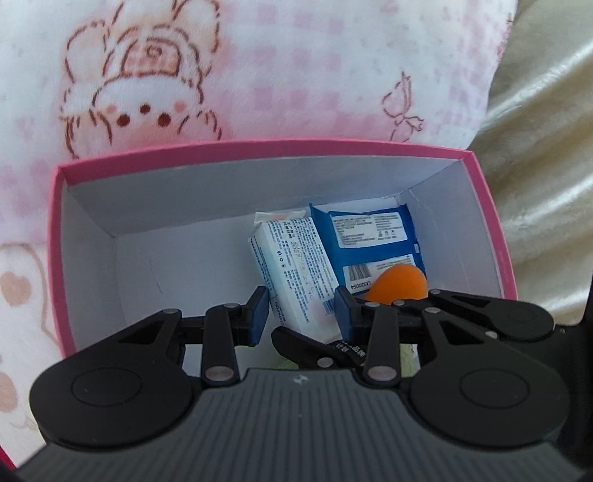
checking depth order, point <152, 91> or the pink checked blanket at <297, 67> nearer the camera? point <152, 91>
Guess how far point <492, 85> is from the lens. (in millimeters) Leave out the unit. 403
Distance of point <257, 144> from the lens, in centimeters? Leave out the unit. 11.9
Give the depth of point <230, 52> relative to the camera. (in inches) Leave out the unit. 5.4
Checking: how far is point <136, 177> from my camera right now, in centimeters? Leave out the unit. 10.6
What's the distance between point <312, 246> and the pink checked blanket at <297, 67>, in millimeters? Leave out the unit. 119
